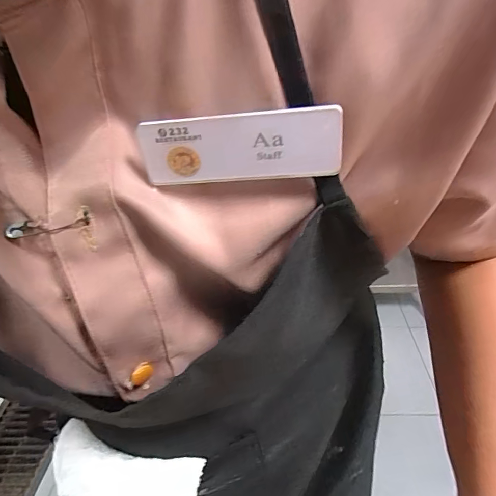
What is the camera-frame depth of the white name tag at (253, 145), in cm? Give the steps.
Edges: (142, 156), (342, 139)
Real span parallel to the image plane ~ 7.6 cm
Apparent span = sqrt((342 - 142)**2 + (156 - 139)**2) = 201 px
Focal length ~ 390 px
Distance from the camera = focal length * real span / apparent span = 390 * 7.6 / 201 = 14.7 cm
